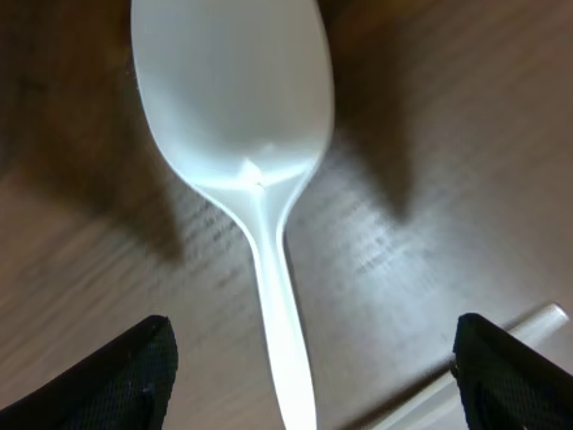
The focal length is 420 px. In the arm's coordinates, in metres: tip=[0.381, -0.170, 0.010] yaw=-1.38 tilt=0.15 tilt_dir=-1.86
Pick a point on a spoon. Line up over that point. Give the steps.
Spoon: pixel (228, 34)
Going straight down, the gripper lands at: (298, 292)
Error right in the picture ≈ -0.013 m
Error up in the picture ≈ 0.065 m
Picture right, in the arm's axes = (cos(yaw), sin(yaw)) = (cos(-1.38), sin(-1.38)) = (0.190, -0.982)
Picture up, in the arm's axes = (-sin(yaw), cos(yaw)) = (0.982, 0.190)
Move = error right × picture right + error up × picture up = -0.013 × (0.190, -0.982) + 0.065 × (0.982, 0.190) = (0.061, 0.025) m
New position = tip + move = (0.381, -0.170) + (0.061, 0.025) = (0.442, -0.145) m
Distance to move = √(0.061² + 0.025²) = 0.066 m
Lined up already (within 0.02 m)? 0.066 ≥ 0.02, so no
